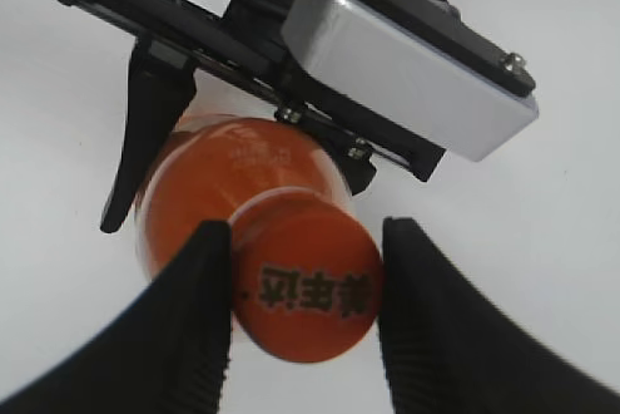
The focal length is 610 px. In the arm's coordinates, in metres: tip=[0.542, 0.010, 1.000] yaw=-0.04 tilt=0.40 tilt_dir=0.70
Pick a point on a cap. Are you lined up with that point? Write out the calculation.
Cap: pixel (310, 287)
Spot straight below the gripper: (308, 267)
Gap right in the picture ≈ -0.003 m
Gap up in the picture ≈ 0.001 m
Picture right, in the arm's axes = (cos(yaw), sin(yaw)) = (cos(-0.04), sin(-0.04)) = (0.999, -0.040)
Picture up, in the arm's axes = (-sin(yaw), cos(yaw)) = (0.040, 0.999)
Move = gap right × picture right + gap up × picture up = -0.003 × (0.999, -0.040) + 0.001 × (0.040, 0.999) = (-0.003, 0.001) m
New position = tip + move = (0.542, 0.010) + (-0.003, 0.001) = (0.539, 0.011) m
Distance to move = √((-0.003)² + 0.001²) = 0.003 m
Lined up (within 0.02 m)? 0.003 < 0.02, so yes
